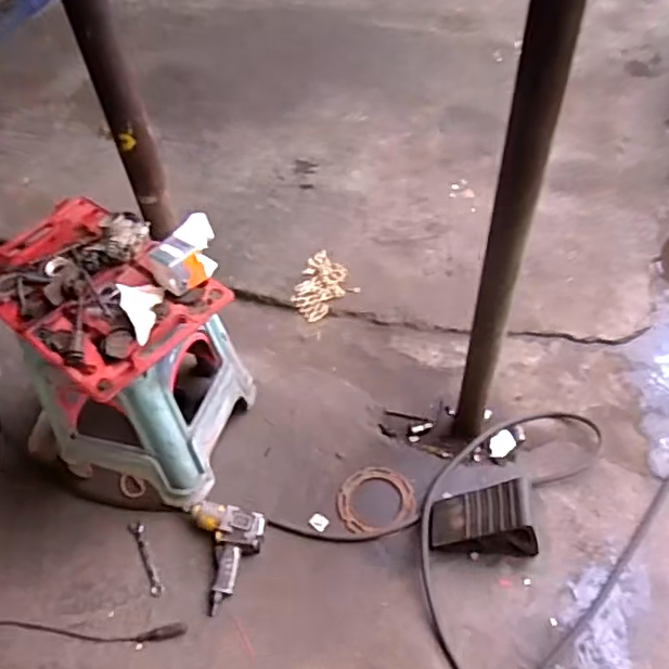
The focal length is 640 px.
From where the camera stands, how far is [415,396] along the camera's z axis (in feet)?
6.174

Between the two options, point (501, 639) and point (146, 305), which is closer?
point (146, 305)

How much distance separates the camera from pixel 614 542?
1512 mm

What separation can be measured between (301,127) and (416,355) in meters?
1.291

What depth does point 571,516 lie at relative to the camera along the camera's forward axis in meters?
1.560

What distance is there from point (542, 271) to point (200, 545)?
1.373 meters

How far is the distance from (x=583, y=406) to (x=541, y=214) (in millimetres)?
885

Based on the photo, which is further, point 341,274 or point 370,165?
point 370,165

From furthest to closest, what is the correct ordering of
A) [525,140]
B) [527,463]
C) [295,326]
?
[295,326], [527,463], [525,140]

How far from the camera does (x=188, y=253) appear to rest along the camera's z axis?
126.8 centimetres

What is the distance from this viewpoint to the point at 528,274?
213.8 centimetres

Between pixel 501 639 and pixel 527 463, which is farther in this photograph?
pixel 527 463

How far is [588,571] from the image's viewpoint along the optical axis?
1467mm

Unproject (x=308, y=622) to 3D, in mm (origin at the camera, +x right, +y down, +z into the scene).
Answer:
(-60, 660, 1449)

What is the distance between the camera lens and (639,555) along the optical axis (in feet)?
4.881

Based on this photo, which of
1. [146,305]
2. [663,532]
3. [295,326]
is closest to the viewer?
[146,305]

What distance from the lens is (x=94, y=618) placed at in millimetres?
1489

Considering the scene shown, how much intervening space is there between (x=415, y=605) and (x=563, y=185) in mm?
1714

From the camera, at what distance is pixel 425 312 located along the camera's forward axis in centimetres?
211.1

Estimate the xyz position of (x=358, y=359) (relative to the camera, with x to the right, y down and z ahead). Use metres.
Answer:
(0.075, 0.078, 2.009)

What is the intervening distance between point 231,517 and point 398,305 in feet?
3.049

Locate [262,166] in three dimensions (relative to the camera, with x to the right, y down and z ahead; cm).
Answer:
(-28.4, -66.6, 256.5)

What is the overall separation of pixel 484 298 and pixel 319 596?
78.6 centimetres
